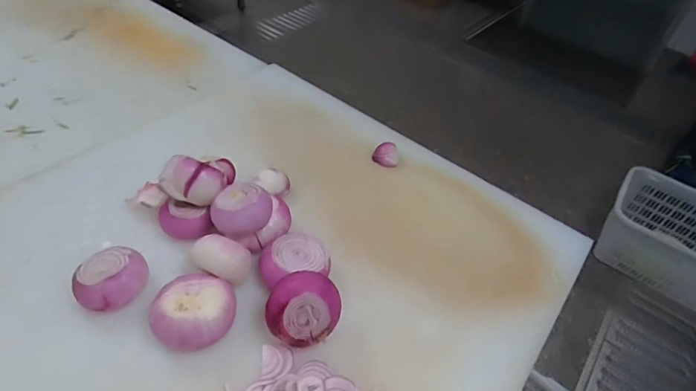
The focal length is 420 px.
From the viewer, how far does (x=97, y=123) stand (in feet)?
2.620

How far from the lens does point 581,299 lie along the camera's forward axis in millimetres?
1506

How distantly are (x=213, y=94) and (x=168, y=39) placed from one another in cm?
22.9

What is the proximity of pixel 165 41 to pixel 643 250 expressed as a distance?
1709 millimetres

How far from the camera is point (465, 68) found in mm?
2242

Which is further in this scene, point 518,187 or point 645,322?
point 518,187

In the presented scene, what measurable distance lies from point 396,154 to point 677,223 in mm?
1495

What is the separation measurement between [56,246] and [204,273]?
0.801 ft

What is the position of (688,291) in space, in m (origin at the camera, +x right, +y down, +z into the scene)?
(1.206, 0.338, 1.485)

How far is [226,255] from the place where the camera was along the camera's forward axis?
568 mm

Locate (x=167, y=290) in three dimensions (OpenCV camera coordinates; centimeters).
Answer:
(-22.8, 12.0, 53.0)

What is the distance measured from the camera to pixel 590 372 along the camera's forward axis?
53.99 inches

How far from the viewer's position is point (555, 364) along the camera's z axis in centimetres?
137.8

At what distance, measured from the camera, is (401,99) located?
2001 millimetres

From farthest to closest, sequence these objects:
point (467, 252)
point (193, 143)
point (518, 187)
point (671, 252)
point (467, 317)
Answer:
point (518, 187) > point (671, 252) > point (193, 143) > point (467, 252) > point (467, 317)

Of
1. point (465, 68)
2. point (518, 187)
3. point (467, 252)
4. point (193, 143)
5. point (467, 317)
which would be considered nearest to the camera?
point (467, 317)

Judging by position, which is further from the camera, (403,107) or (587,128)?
(403,107)

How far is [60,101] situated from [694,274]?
6.330 ft

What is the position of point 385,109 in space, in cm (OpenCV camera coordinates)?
(18.6, -42.6, 208.2)

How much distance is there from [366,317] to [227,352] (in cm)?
19.2

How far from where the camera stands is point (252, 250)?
0.616 meters

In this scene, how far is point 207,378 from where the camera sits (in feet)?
1.663

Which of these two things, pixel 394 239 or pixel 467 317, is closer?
pixel 467 317
